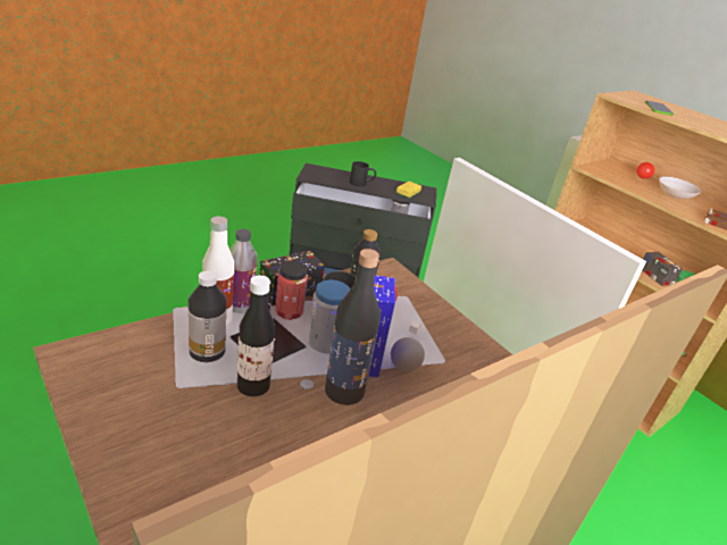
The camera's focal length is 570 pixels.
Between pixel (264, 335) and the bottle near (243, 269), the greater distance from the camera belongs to the bottle near (243, 269).
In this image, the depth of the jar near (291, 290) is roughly 116.6 cm.
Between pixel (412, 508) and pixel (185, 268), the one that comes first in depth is pixel (412, 508).
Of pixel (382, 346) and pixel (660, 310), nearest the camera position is pixel (660, 310).
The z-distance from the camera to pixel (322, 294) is 107.5 cm.
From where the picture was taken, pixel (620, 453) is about 106.5 cm away.
